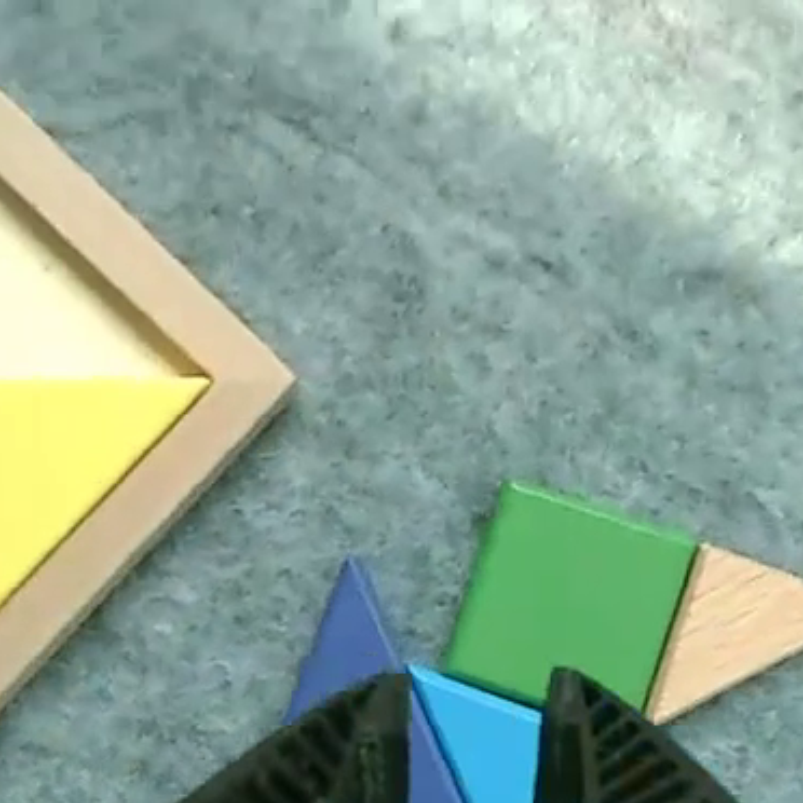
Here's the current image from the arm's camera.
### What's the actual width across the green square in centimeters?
Close to 3.5 centimeters.

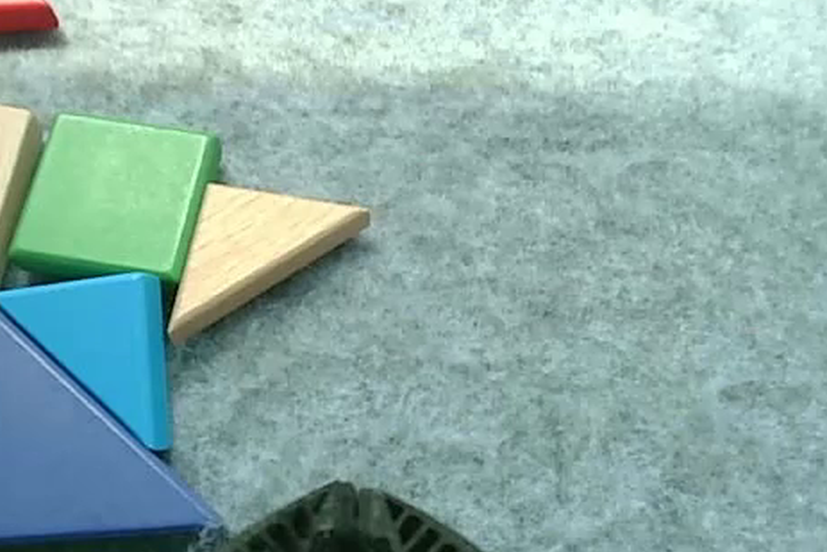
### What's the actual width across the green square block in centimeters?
Close to 3.5 centimeters.

